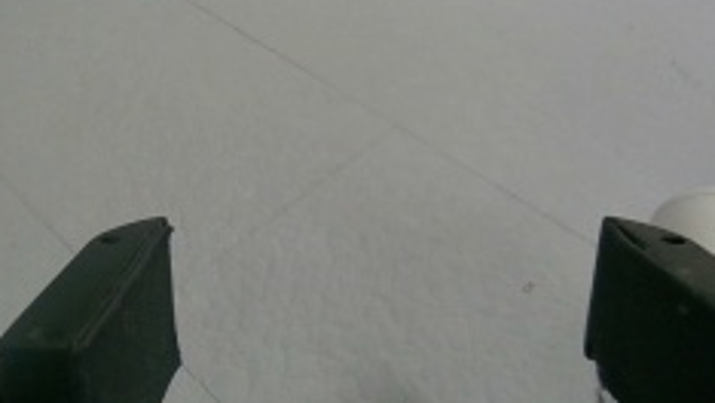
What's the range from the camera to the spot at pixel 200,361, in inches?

About 5.6 in

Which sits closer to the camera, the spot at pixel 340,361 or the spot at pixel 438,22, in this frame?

The spot at pixel 340,361

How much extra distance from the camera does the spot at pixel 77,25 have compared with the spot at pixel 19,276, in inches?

About 2.8 in

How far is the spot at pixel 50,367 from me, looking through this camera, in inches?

About 2.5 in

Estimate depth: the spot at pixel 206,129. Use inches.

About 7.5 in

